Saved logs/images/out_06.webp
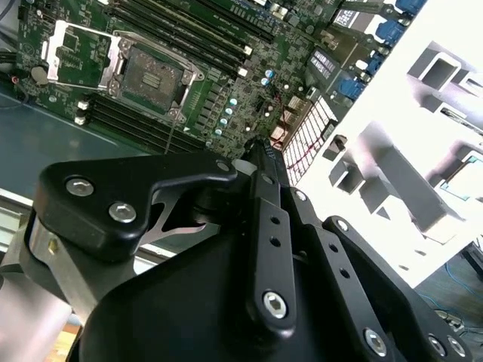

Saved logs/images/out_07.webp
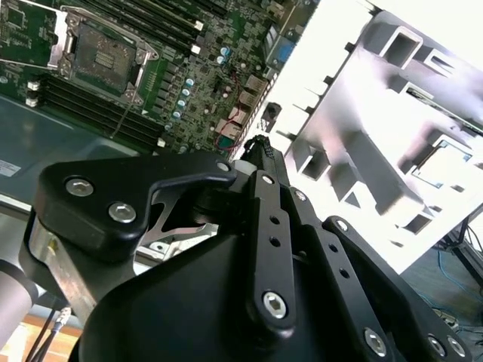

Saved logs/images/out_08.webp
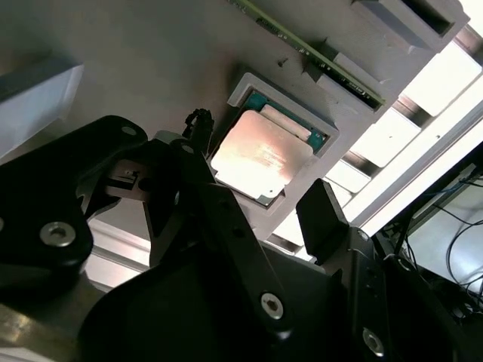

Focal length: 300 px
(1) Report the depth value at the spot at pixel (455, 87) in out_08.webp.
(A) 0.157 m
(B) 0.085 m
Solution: (A)
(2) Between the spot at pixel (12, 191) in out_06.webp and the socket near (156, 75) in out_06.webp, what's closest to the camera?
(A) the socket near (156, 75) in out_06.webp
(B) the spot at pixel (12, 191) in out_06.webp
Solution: (B)
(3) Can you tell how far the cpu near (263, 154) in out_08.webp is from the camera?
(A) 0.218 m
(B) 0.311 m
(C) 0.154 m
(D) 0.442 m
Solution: (C)
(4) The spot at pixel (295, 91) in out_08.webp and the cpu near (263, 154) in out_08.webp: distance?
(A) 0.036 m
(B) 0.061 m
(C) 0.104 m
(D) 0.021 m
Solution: (A)
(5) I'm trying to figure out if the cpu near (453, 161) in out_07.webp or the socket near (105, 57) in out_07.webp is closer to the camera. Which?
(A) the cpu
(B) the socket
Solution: (B)
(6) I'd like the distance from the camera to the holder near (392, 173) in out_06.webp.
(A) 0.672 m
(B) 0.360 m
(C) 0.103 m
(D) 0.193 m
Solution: (B)
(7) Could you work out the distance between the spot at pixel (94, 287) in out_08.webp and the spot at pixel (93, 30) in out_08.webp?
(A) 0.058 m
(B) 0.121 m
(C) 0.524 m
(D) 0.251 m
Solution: (B)
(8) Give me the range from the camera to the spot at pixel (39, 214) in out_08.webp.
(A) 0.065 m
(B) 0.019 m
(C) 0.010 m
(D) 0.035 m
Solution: (A)
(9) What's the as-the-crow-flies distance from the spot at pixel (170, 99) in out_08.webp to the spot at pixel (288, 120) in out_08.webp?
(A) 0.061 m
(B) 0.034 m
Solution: (A)
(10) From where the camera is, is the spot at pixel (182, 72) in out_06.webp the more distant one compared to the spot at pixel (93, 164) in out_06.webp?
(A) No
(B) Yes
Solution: (B)
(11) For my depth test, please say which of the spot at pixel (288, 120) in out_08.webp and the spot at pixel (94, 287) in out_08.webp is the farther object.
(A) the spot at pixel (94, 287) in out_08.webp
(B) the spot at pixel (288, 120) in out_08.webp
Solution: (B)
